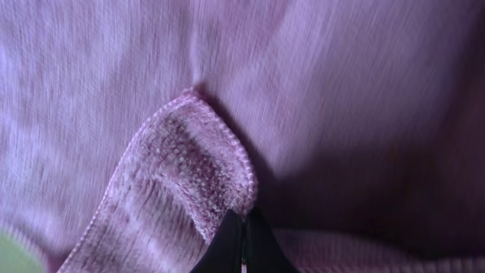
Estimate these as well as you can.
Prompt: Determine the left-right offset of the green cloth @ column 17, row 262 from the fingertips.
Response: 13.5 cm to the left.

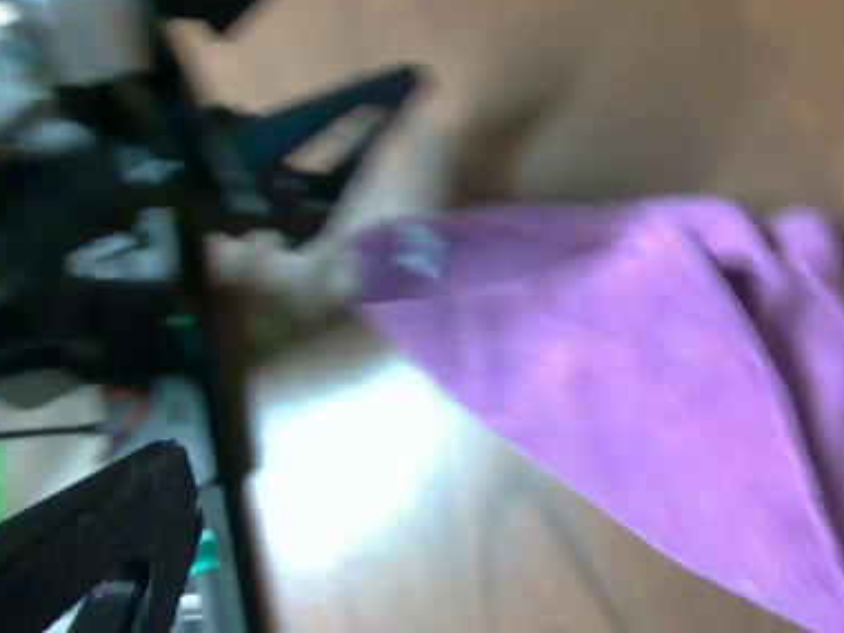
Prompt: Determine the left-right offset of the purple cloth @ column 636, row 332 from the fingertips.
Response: 5.5 cm to the right.

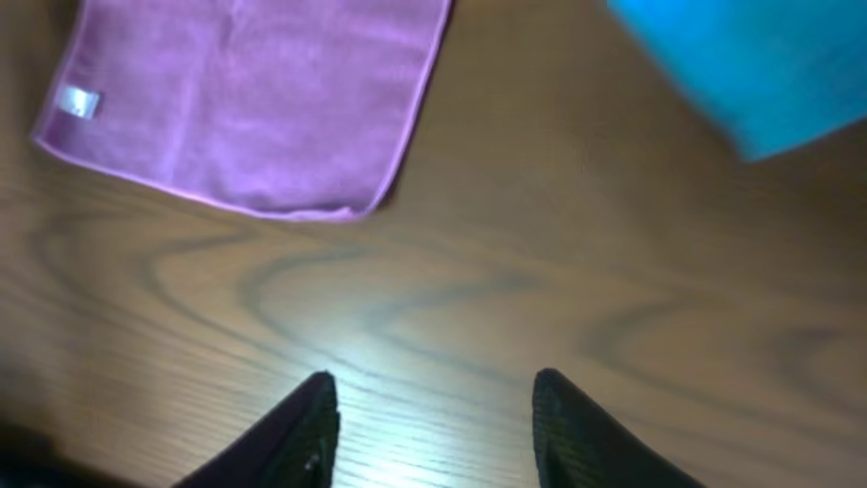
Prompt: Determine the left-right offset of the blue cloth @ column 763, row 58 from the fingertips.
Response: 18.0 cm to the right.

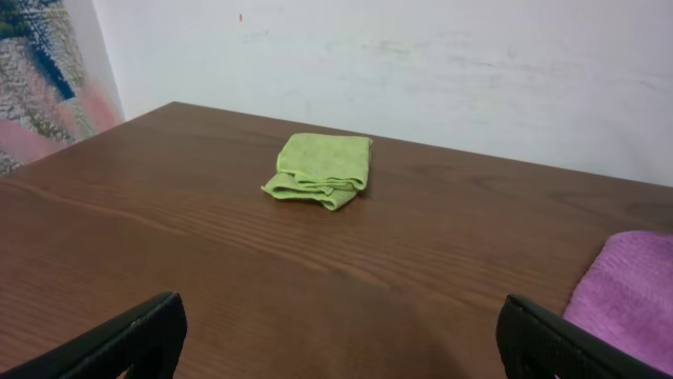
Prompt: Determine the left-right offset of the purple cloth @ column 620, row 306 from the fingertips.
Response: 26.7 cm to the right.

